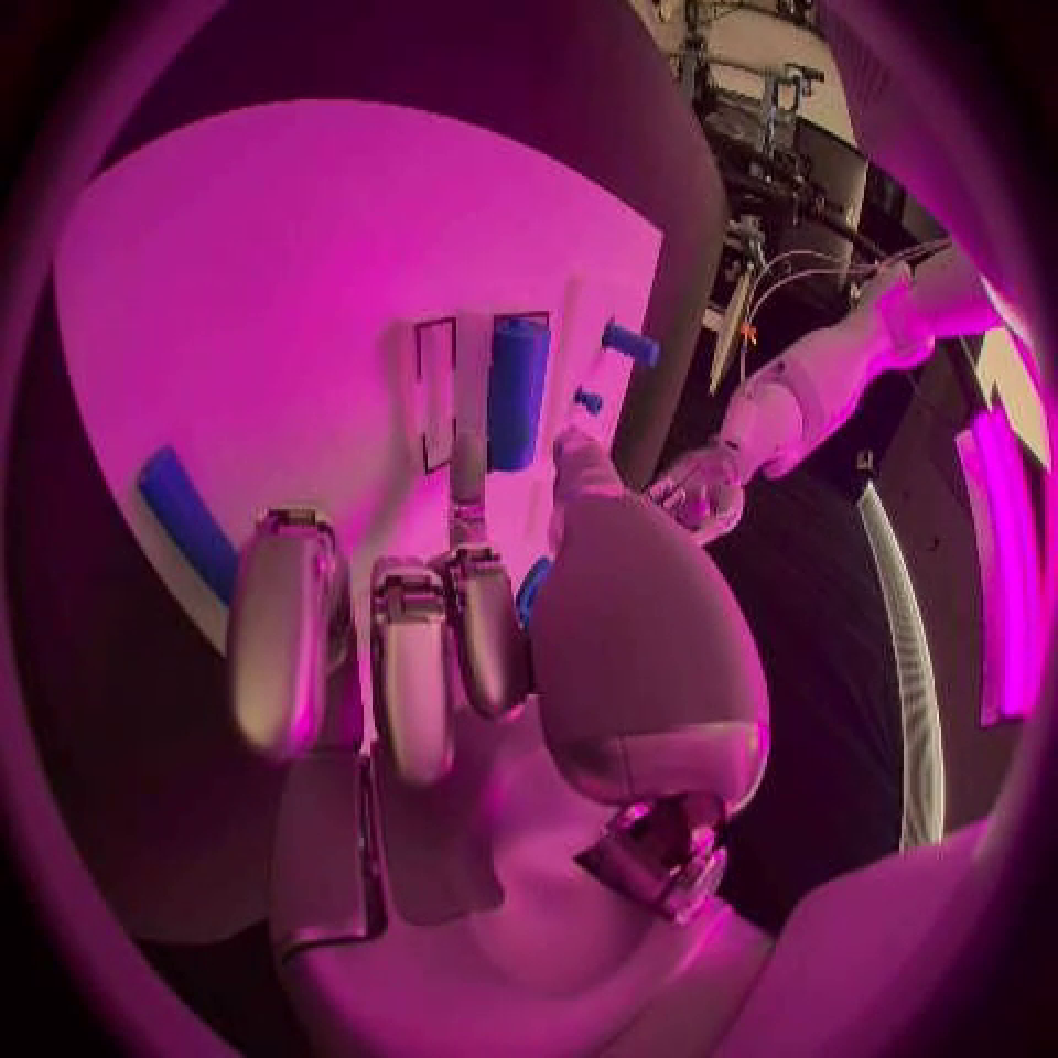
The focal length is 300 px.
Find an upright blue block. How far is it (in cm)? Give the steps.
Location: (519, 389)
Endpoints: (490, 390), (543, 394)
Apparent size = sqrt((543 - 490)^2 + (394 - 390)^2) = 53 px
Real size ≈ 2.5 cm
Distance = focal length * real size / apparent size = 300 * 2.5 / 53 = 14.2 cm
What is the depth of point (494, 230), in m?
0.11
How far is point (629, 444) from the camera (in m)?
0.42
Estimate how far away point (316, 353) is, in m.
0.08
